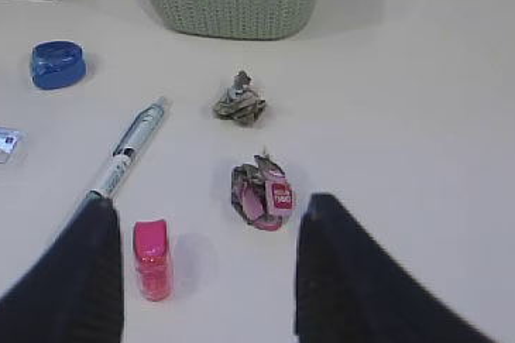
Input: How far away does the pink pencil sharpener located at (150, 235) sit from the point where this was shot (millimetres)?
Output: 378mm
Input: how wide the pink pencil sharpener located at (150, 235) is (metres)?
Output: 0.018m
